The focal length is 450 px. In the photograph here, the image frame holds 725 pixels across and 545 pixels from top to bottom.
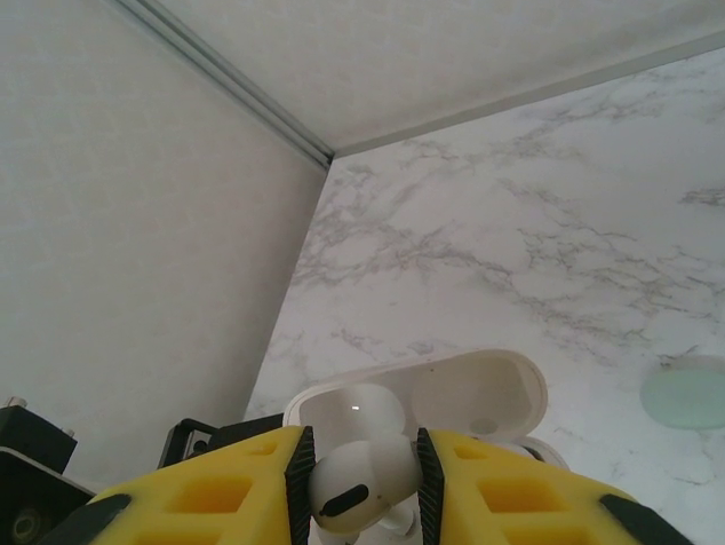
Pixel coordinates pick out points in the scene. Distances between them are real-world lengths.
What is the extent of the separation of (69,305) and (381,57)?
53.2 centimetres

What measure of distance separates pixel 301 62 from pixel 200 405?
553 mm

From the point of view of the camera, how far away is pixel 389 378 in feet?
0.338

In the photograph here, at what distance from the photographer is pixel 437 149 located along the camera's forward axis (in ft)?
2.149

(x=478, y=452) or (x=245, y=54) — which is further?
(x=245, y=54)

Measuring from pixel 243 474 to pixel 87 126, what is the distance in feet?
2.212

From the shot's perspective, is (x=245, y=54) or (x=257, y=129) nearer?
(x=245, y=54)

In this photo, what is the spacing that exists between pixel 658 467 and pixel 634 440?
2.4 centimetres

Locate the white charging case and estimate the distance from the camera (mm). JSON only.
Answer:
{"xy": [455, 394], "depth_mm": 99}

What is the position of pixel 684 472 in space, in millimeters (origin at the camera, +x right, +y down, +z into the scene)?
(236, 146, 322)

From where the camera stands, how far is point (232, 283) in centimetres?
75.3

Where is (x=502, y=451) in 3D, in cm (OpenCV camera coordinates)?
(2.4, 3.1, 7.7)

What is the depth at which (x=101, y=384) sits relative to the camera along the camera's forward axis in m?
0.601

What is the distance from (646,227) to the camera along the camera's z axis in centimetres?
41.2

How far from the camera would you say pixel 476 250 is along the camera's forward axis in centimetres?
53.2

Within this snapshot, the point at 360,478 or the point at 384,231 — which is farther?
the point at 384,231

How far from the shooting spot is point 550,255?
1.526 feet

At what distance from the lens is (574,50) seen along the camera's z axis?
53.0 cm
